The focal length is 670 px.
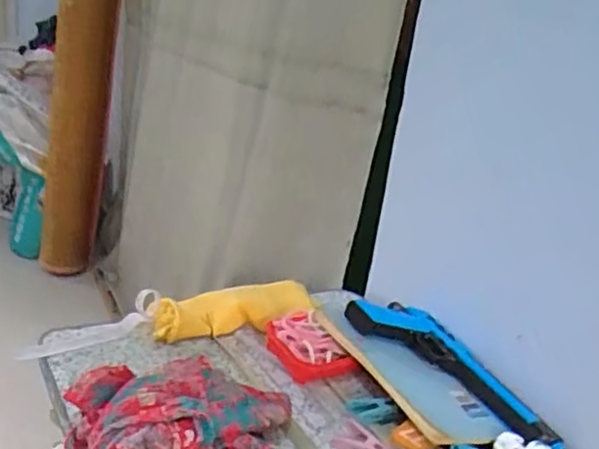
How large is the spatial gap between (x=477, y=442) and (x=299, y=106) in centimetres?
48.9

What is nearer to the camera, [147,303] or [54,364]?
[54,364]

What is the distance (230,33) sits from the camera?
110.3cm

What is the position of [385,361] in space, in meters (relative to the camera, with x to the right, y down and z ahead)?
(0.085, 0.137, 0.672)

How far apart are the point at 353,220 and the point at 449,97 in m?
0.201

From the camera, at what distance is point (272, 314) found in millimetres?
715

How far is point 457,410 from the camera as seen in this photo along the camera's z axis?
2.107 feet

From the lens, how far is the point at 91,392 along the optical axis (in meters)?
0.503

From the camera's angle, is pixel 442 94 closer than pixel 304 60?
Yes

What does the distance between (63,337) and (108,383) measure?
167 millimetres

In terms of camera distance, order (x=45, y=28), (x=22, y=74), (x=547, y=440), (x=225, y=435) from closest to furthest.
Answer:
1. (x=225, y=435)
2. (x=547, y=440)
3. (x=22, y=74)
4. (x=45, y=28)

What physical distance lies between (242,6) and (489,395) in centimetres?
74.8

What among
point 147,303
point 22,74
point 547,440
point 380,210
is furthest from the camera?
point 22,74

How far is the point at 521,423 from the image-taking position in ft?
2.052

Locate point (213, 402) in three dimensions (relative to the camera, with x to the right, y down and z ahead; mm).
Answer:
(-65, 136, 503)

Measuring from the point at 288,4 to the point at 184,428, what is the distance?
711mm

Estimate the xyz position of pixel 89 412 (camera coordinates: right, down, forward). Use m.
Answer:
(-0.160, 0.143, 0.495)

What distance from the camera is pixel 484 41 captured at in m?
0.713

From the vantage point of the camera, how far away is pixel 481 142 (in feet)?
2.503

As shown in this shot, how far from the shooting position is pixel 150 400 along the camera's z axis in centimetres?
47.8

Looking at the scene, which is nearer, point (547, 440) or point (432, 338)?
point (547, 440)

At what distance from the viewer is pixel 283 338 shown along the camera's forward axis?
2.179 ft

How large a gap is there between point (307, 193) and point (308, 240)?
2.59 inches
